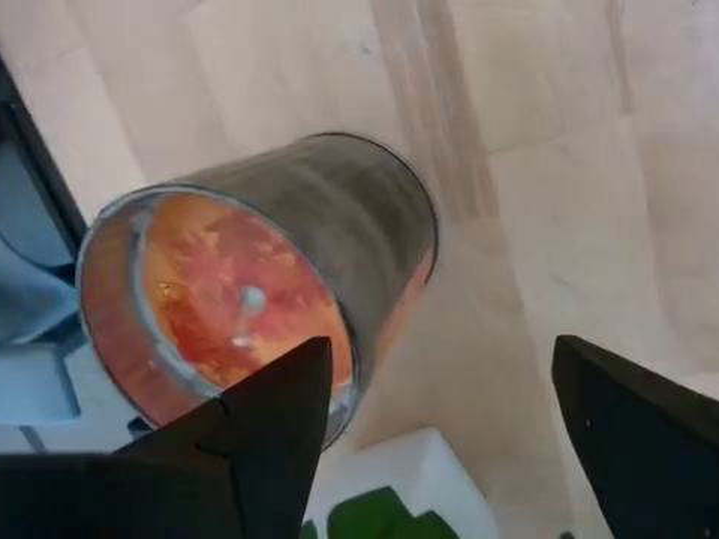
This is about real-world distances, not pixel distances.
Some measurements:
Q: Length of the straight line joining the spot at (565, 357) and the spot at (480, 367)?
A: They're about 4.0in apart.
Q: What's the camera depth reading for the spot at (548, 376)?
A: Its depth is about 7.3in.
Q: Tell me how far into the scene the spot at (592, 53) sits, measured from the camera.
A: I'd say 5.7in.
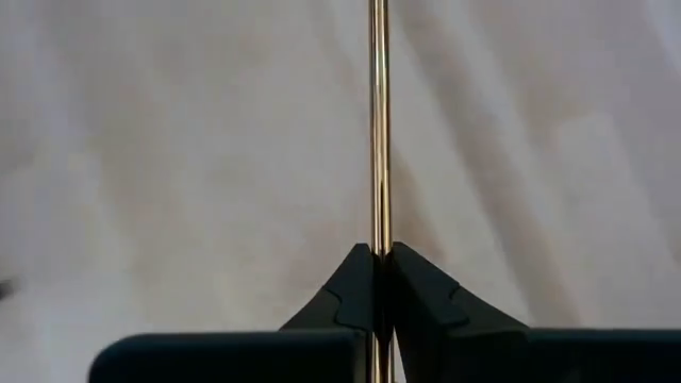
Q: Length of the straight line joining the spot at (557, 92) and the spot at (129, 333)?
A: They're about 13.0in apart.
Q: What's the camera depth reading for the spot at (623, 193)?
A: Its depth is about 8.5in.
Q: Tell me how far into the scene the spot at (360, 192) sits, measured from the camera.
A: I'd say 9.0in.
